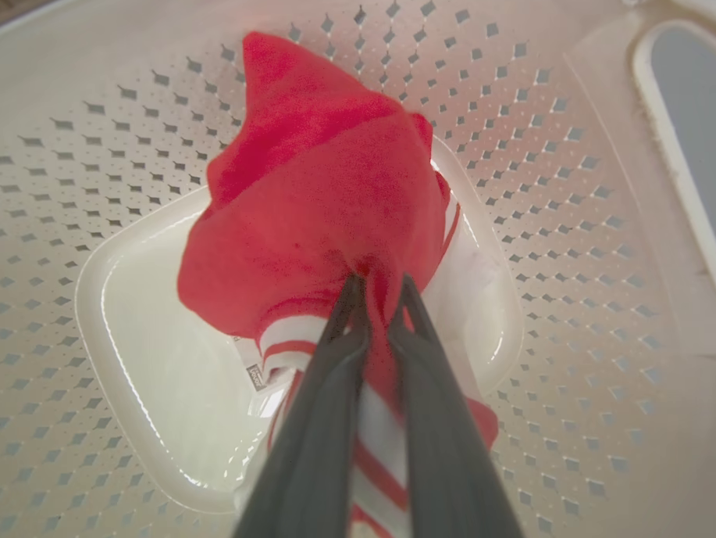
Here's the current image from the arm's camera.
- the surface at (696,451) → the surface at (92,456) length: 268 mm.
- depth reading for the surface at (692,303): 139 mm.
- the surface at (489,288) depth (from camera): 253 mm.
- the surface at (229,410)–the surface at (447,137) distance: 224 mm.
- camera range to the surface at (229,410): 260 mm.
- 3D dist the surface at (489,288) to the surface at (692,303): 122 mm.
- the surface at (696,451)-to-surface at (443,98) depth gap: 69 mm.
